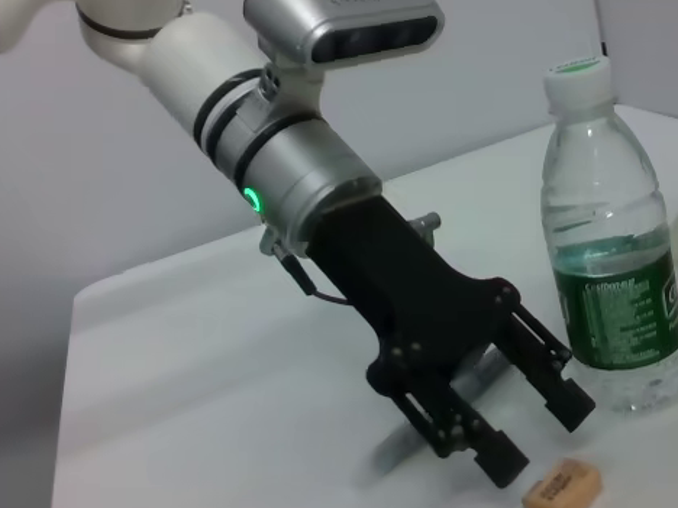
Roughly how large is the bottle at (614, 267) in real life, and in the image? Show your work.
True span ~ 18.1 cm
Opposite edges: (573, 63), (643, 411)
Span in pixels = sqrt((643 - 573)**2 + (411 - 63)**2) = 355 px
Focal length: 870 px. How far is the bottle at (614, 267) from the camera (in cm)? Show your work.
Depth = focal length * true span / span in pixels = 870 * 18.1 / 355 = 44.4 cm
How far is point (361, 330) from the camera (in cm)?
61.6
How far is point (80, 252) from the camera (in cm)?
84.8
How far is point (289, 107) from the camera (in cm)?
42.1
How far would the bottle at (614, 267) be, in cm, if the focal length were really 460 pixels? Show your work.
Depth = focal length * true span / span in pixels = 460 * 18.1 / 355 = 23.5 cm
